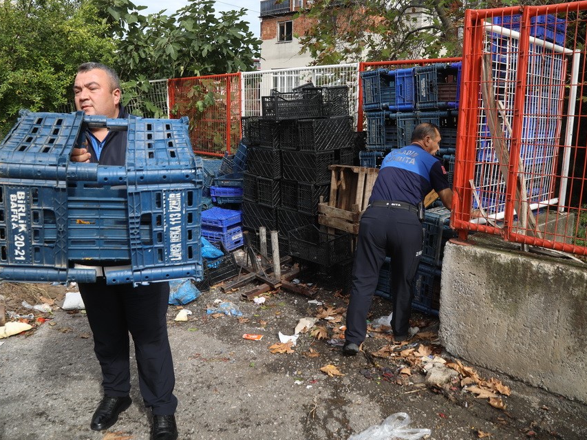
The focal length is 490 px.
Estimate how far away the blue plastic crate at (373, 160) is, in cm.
600.0
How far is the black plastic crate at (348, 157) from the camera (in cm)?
628.1
